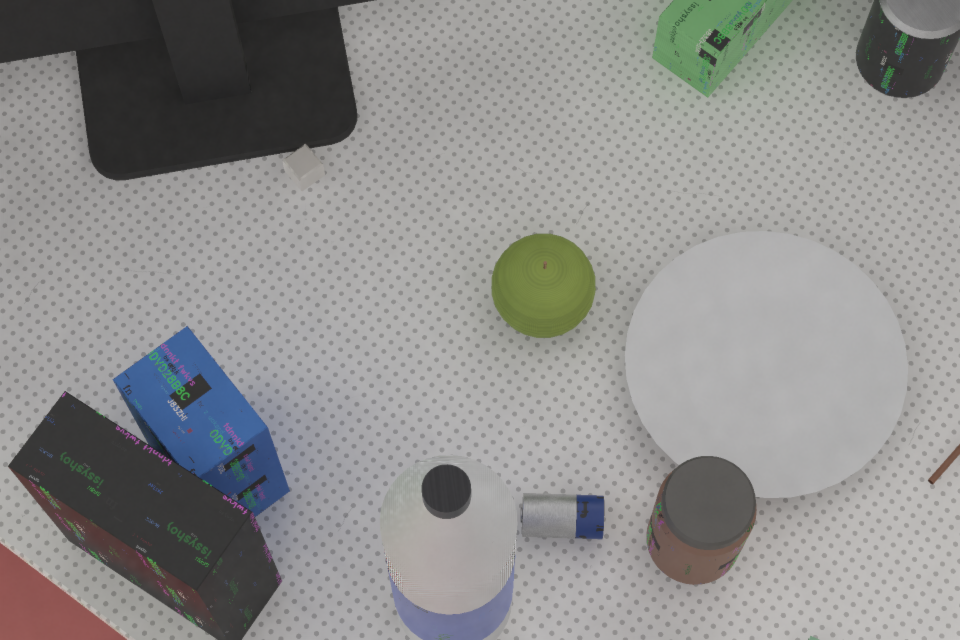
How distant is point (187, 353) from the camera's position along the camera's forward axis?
1358mm

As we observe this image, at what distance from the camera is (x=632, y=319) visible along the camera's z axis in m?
1.519

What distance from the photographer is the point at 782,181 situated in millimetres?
1585

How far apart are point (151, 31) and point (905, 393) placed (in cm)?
65.0

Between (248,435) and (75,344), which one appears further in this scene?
(75,344)

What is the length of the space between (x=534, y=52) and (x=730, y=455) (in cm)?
38.1

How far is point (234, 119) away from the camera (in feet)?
5.231

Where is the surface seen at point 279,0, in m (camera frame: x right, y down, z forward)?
(-0.157, -0.249, 1.526)

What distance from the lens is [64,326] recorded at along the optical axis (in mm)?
1543

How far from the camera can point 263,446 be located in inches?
53.82

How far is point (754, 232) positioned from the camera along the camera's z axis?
1545mm

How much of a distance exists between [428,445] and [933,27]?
506 mm

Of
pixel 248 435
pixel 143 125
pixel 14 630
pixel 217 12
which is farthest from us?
pixel 14 630

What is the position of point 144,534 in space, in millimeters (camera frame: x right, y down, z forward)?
(-219, 140, 1274)

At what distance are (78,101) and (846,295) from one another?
64.4 cm

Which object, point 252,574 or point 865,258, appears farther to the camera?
point 865,258

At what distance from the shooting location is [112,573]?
1.473 metres
